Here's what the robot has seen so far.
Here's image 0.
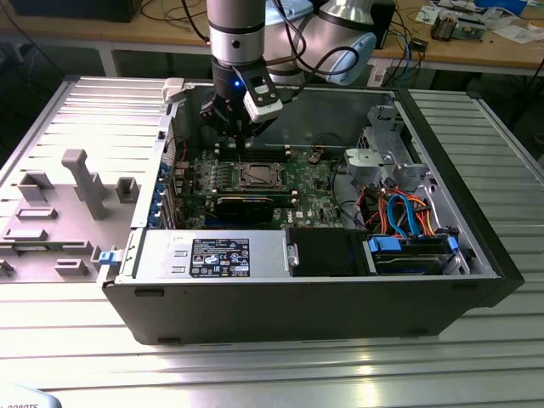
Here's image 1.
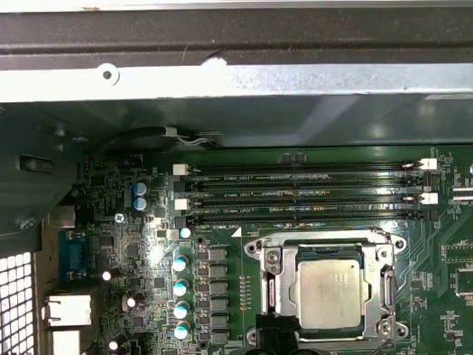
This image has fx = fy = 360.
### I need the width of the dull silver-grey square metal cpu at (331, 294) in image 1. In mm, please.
40

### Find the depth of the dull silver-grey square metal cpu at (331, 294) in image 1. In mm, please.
218

